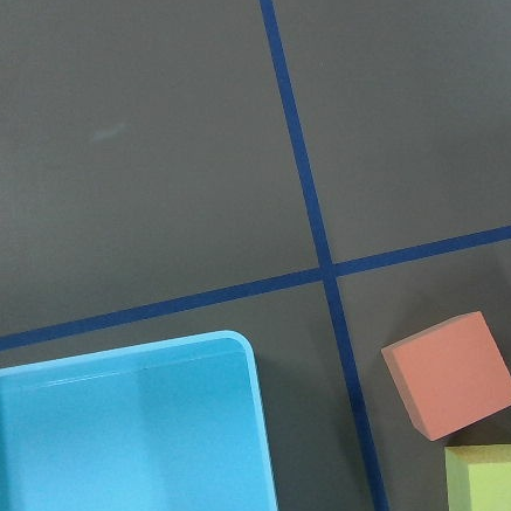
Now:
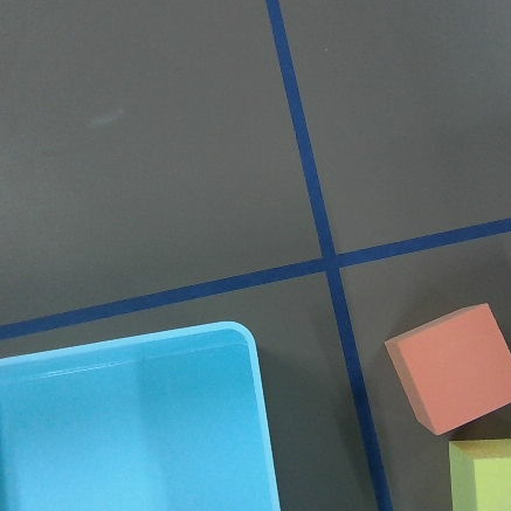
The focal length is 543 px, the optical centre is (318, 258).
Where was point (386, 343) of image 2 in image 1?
[382, 350]
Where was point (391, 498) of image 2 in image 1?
[388, 504]
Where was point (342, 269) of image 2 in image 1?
[338, 278]
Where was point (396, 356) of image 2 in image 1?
[392, 363]
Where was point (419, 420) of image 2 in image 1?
[415, 426]
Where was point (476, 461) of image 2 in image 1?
[471, 466]
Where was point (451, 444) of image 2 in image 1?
[447, 450]
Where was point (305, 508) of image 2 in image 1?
out of view
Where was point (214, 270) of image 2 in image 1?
[214, 280]
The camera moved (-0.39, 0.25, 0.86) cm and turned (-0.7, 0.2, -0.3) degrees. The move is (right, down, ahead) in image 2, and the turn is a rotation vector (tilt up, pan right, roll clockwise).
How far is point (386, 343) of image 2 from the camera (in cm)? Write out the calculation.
Same point in image 1: (382, 350)
Lens distortion: small
Corrected for the turn = (382, 350) rotated by (0.7, -0.2, 0.3) degrees = (379, 343)
Shift in x = 379 - 386 = -7 px, too small to triangulate
Depth ~ 38.6 cm
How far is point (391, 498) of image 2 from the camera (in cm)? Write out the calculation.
Same point in image 1: (388, 504)
Lens distortion: small
Corrected for the turn = (388, 504) rotated by (0.7, -0.2, 0.3) degrees = (384, 496)
Shift in x = 384 - 391 = -7 px, too small to triangulate
Depth ~ 38.1 cm
